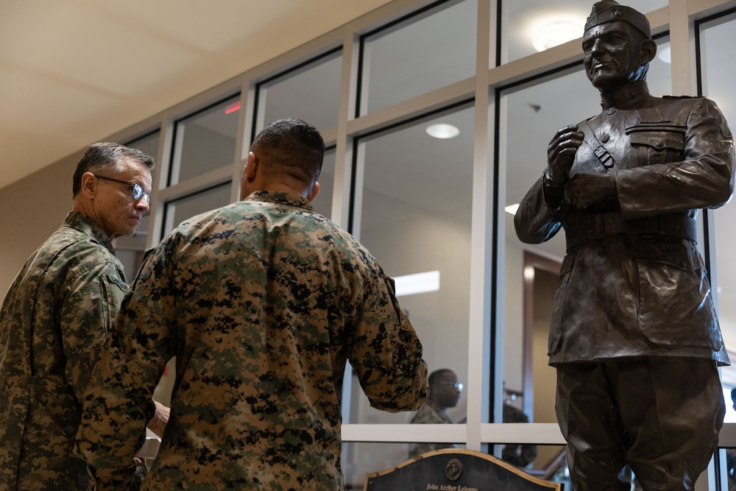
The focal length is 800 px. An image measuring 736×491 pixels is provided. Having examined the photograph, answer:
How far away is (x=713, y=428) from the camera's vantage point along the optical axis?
214cm

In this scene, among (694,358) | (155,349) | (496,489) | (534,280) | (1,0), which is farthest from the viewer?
(1,0)

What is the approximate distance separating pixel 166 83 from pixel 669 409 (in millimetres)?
4688

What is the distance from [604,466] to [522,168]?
6.75 feet

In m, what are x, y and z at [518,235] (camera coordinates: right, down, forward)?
(0.49, -0.03, 2.61)

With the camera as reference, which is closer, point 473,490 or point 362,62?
point 473,490

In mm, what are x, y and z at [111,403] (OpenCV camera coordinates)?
(-462, 285, 1447)

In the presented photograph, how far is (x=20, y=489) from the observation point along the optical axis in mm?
1845

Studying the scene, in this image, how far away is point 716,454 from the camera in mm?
2994

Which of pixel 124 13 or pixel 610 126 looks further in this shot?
pixel 124 13

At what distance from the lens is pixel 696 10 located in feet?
11.0

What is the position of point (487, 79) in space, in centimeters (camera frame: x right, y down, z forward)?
(61, -85, 411)

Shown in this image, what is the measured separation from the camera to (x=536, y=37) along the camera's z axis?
413 centimetres

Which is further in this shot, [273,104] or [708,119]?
[273,104]

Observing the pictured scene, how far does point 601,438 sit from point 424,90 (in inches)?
113

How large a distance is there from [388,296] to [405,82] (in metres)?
3.36

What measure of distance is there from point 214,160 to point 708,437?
4544 mm

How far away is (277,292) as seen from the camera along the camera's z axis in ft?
5.00

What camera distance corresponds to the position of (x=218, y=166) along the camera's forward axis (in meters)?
5.93

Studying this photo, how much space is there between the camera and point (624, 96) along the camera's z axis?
2.46m

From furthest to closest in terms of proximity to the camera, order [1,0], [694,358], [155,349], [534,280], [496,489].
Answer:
[1,0], [534,280], [496,489], [694,358], [155,349]

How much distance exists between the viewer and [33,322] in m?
1.95

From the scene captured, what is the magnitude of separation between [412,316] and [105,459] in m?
3.09
